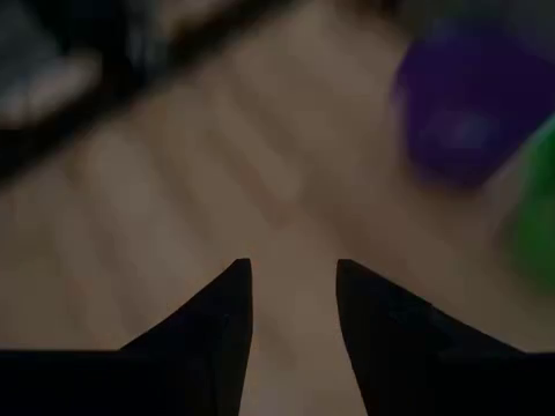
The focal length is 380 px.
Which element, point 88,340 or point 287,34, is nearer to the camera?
point 88,340

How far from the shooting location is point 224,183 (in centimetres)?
50.0

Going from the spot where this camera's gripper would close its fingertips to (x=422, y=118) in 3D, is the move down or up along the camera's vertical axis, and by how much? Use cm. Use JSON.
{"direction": "up", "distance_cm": 11.9}

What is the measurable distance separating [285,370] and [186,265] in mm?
168

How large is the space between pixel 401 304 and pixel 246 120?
495 mm

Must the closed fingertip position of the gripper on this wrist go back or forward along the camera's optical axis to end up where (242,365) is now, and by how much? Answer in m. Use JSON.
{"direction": "back", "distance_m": 0.024}

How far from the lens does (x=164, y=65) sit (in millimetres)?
601

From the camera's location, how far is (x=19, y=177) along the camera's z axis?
1.882ft

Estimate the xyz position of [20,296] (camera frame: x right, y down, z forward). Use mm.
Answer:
(-333, 115, 472)

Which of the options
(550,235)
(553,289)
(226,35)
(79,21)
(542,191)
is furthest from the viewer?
(226,35)

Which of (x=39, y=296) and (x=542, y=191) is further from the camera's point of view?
(x=39, y=296)

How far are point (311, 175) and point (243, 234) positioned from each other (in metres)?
0.115

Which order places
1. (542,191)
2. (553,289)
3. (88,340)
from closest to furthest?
(542,191) < (553,289) < (88,340)

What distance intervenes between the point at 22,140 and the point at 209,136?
12.19 inches

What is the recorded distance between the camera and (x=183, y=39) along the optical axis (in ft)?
2.107

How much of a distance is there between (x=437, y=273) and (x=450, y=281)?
14 millimetres

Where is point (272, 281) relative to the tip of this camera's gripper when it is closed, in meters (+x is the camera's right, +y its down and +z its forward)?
(-0.012, 0.063, 0.316)

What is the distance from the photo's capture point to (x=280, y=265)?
17.03 inches

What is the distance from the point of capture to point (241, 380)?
85 mm

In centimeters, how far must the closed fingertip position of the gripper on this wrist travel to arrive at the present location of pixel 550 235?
24.2

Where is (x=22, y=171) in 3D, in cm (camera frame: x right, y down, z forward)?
(-40.2, -5.7, 57.6)

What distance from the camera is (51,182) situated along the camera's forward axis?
1.829 feet

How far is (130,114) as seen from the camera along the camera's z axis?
1.951 feet

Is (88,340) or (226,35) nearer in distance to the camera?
(88,340)

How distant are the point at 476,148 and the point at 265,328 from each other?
10.61 inches

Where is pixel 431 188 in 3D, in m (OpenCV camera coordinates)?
(0.179, -0.022, 0.446)

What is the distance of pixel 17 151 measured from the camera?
1.906 feet
